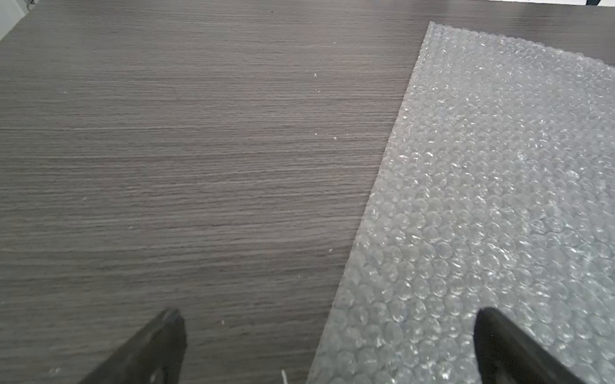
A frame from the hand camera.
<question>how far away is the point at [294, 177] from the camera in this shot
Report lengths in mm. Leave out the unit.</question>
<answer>204</answer>
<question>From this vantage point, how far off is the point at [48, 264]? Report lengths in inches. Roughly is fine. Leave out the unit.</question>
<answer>7</answer>
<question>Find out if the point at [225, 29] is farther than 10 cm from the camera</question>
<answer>yes</answer>
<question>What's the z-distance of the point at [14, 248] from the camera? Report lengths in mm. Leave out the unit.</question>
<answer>173</answer>
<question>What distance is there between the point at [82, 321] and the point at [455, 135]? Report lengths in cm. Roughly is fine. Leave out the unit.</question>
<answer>25</answer>
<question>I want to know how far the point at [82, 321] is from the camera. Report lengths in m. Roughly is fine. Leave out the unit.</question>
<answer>0.16</answer>
